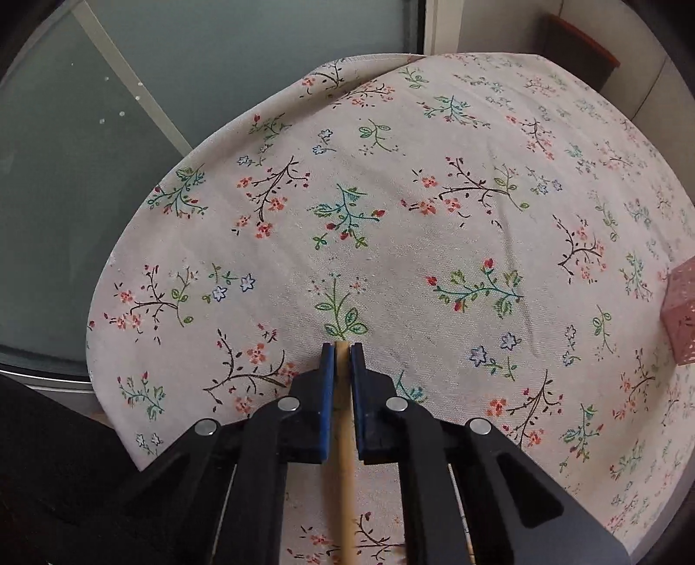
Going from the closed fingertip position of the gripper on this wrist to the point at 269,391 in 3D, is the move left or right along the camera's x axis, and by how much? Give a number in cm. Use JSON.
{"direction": "left", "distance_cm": 3.8}

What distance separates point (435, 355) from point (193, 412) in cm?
13.5

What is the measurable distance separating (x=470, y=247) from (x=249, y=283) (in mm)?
122

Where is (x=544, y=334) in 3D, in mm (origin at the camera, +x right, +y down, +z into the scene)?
(110, 26, 113)

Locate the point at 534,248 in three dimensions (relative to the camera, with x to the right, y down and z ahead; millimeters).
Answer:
(113, -22, 127)

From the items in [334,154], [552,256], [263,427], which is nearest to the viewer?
[263,427]

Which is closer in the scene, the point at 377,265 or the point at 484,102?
the point at 377,265

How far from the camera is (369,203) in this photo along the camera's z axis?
14.6 centimetres

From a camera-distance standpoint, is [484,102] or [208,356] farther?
[484,102]

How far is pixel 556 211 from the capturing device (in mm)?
131

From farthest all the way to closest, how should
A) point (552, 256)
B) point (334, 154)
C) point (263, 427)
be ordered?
1. point (334, 154)
2. point (552, 256)
3. point (263, 427)

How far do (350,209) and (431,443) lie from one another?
0.122 meters

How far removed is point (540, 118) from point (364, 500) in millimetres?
316

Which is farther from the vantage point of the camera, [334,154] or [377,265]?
[334,154]

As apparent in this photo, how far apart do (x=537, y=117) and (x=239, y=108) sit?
0.849ft

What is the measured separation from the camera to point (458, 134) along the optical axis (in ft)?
0.509

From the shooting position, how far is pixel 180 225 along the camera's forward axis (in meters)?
0.157

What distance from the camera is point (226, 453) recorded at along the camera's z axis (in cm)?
6.2

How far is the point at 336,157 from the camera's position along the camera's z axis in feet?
0.519

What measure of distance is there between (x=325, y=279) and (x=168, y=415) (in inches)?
5.06

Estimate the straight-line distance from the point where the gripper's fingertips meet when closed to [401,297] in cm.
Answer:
4.2

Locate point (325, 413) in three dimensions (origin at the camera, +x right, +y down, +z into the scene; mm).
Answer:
(-6, 39, 76)

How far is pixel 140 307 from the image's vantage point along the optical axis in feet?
0.477

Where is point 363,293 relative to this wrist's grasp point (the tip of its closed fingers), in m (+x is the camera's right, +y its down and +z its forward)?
(0.009, -0.033, 0.003)

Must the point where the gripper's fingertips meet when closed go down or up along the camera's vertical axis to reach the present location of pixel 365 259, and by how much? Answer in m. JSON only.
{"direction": "up", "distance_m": 0.051}

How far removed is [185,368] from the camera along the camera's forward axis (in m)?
0.131

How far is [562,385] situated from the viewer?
0.104 meters
